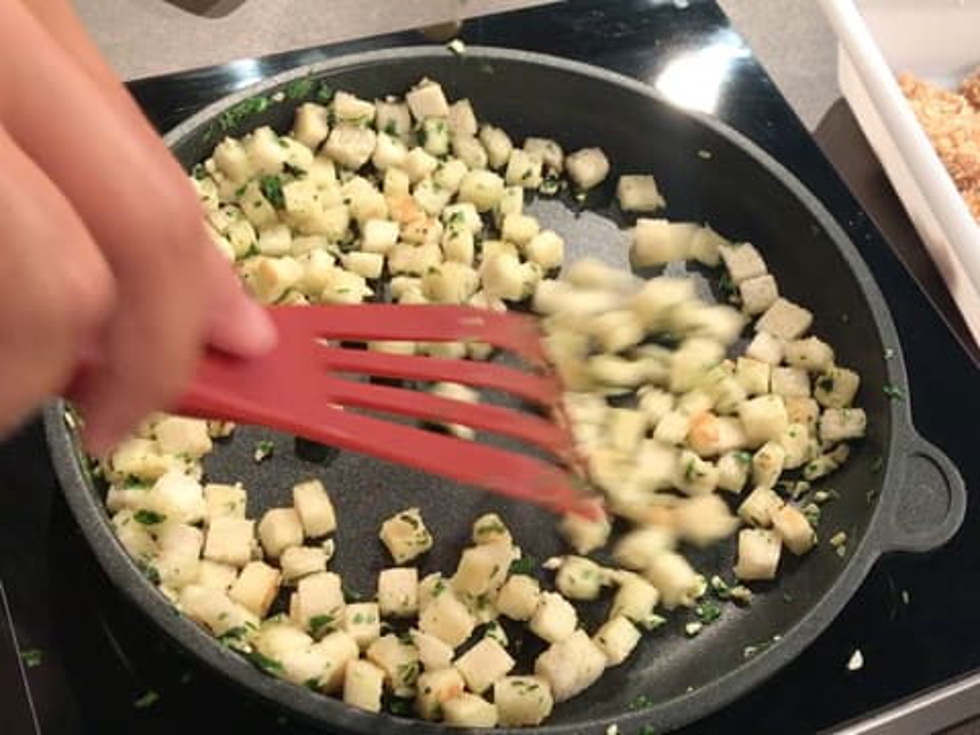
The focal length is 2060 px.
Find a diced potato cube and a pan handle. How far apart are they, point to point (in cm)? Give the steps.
Diced potato cube: at (217, 613), depth ≈ 55.4 cm
Pan handle: at (923, 499), depth ≈ 59.8 cm
Gap across the image ≈ 20.1 cm
Depth gap = 59.8 − 55.4 = 4.4 cm
Straight-line distance = √(gap across the image² + depth gap²) = √(20.1² + 4.4²) = 20.6 cm
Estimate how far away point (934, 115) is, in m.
0.687
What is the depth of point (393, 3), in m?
0.737
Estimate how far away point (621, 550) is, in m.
0.592
